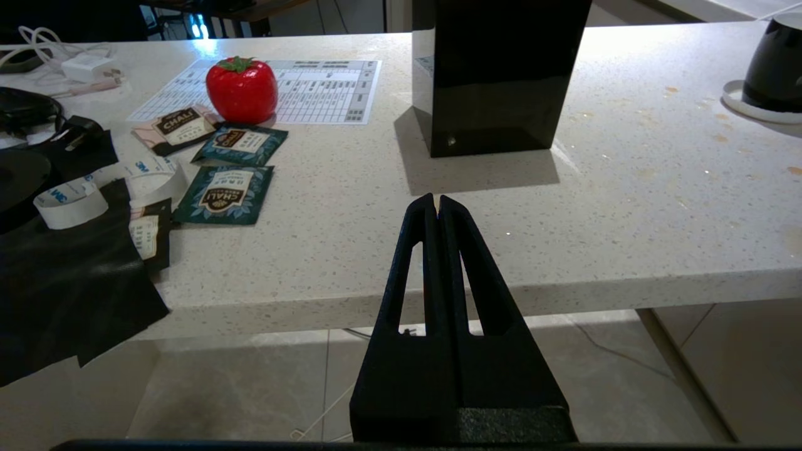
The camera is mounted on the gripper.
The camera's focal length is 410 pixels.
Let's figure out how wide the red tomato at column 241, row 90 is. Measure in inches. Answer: 2.9
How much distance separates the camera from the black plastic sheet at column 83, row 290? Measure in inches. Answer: 11.8
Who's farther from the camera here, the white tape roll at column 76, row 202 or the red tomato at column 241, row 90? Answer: red tomato
